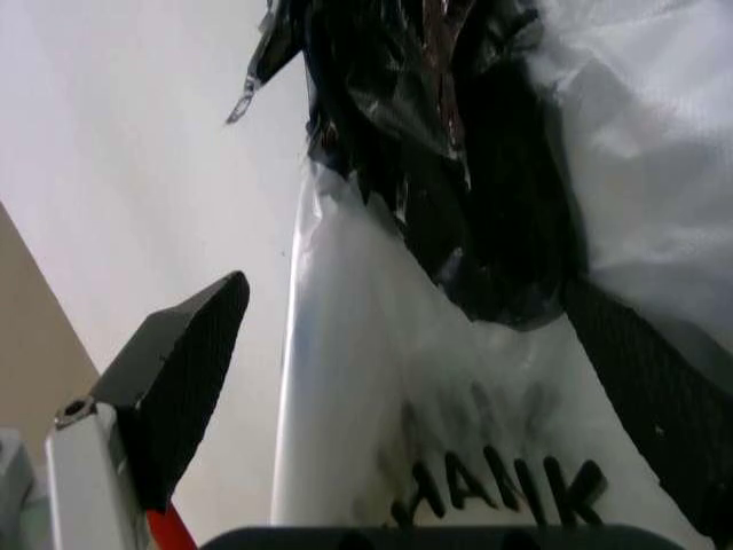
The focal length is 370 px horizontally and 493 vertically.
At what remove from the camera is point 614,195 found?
93 millimetres

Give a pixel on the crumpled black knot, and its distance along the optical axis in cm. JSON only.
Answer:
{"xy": [458, 172], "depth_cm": 10.8}

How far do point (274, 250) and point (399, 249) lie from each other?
10.9 cm

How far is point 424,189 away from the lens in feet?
0.377

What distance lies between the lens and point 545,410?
0.131m

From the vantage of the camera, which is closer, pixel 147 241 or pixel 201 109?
pixel 201 109

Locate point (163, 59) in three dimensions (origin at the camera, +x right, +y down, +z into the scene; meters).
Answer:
(-0.126, -0.104, 0.231)

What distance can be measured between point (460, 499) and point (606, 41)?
15.7 centimetres

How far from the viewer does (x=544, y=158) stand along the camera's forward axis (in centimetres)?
10.3

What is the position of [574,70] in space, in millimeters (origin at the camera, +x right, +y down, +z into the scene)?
(52, -39, 91)

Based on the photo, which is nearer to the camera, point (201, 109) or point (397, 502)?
point (397, 502)

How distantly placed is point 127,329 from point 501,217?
19.82 inches

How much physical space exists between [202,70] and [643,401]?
0.763 feet

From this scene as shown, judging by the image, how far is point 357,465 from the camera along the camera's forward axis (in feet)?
0.522

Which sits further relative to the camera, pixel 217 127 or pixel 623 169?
pixel 217 127

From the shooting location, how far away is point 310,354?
0.491 feet

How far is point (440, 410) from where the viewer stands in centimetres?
16.9

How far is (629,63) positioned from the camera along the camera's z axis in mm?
84
